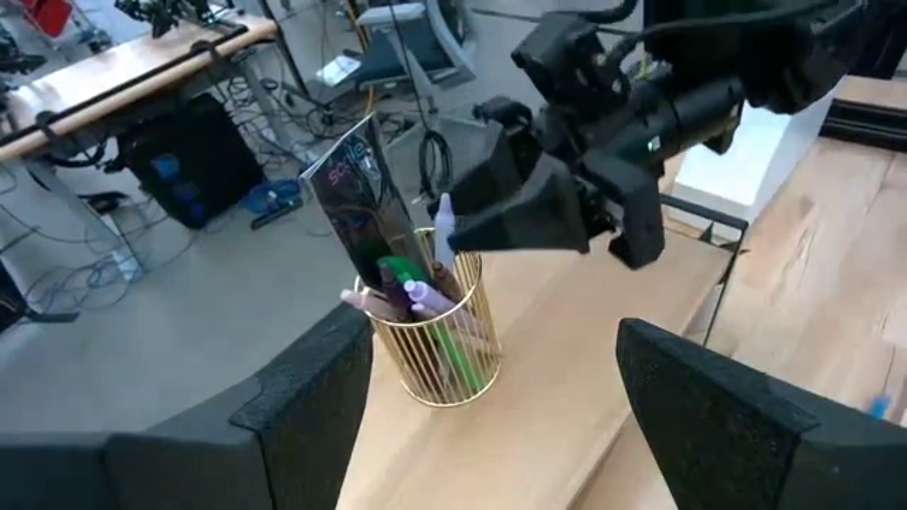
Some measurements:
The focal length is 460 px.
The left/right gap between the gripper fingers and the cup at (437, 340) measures 2.3 centimeters left.
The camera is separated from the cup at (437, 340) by 28.2 centimeters.
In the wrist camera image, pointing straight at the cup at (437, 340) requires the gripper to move down.
